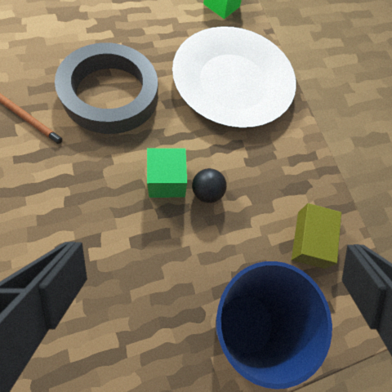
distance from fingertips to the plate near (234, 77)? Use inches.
14.1 in
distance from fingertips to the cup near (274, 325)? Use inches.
9.1 in
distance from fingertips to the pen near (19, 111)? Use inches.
13.6 in
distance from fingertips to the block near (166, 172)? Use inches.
8.8 in
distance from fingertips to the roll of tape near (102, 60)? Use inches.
14.2 in
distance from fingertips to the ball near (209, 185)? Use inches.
8.6 in
